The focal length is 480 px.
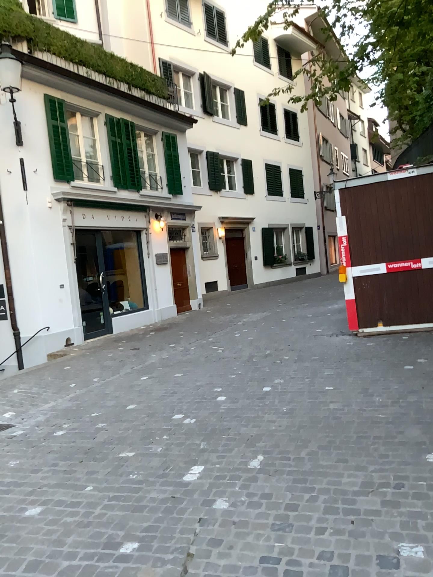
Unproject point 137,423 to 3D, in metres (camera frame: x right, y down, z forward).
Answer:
(-0.73, 1.32, 4.48)

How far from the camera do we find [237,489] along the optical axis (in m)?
2.93

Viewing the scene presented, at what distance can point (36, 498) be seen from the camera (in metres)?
3.14

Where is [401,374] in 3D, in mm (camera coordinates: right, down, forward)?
(1873, 927, 4840)

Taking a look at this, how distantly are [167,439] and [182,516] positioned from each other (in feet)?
4.28

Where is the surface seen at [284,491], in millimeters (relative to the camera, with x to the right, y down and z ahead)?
(406, 1237, 2840)

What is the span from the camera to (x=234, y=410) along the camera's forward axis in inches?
181

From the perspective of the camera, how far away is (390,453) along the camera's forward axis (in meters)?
3.22

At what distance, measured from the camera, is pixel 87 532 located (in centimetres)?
265

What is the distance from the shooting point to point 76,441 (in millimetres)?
4164

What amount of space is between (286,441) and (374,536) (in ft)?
4.42

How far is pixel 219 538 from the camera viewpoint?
8.03ft

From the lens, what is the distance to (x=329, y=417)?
13.4ft

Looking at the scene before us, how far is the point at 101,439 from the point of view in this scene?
13.6 ft
